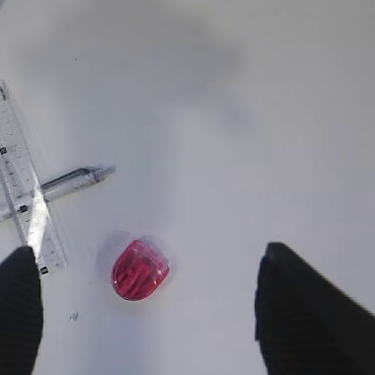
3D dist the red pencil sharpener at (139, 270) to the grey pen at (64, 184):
0.088 metres
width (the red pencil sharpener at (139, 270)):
0.046 metres
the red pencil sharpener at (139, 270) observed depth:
0.365 metres
